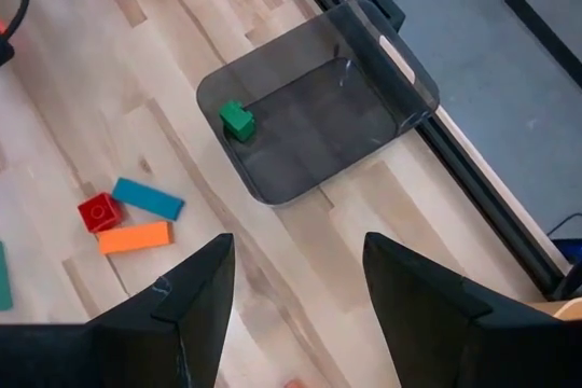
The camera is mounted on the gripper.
Query: If the blue block at (133, 193) were dragged vertically to the bottom of the photo, would the bottom-right quarter contain it?
(a) yes
(b) no
Result: (b)
Query: On a centred gripper, which side is a bumper pad against the blue block at (133, 193) least needed, left or right?
(a) right
(b) left
Result: (a)
Query: A card covers exactly one half of the image, left or right. Which half must it be if the orange bar at (152, 235) is showing?
(a) right
(b) left
Result: (a)
